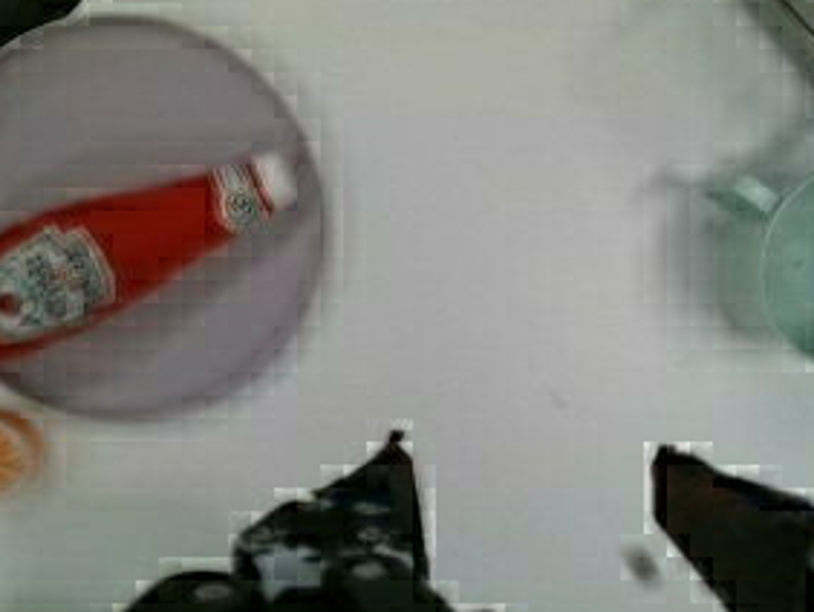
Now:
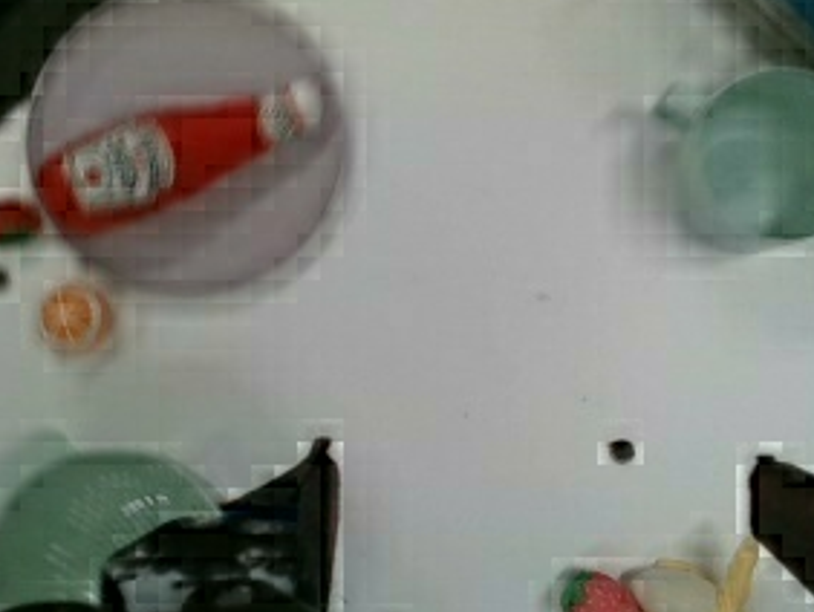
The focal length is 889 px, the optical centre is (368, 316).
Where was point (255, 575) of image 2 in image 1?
on the gripper
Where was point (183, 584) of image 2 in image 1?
on the gripper
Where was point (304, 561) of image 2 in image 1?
on the gripper
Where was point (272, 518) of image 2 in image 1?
on the gripper
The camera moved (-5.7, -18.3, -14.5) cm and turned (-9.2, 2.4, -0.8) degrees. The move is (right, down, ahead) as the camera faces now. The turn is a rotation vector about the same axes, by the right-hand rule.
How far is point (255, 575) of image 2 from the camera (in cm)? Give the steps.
Same point in image 1: it moves with the camera, so can't triangulate
Estimated depth ≈ 10.6 cm
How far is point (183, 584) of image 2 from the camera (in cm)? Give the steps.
Same point in image 1: it moves with the camera, so can't triangulate
Estimated depth ≈ 10.6 cm
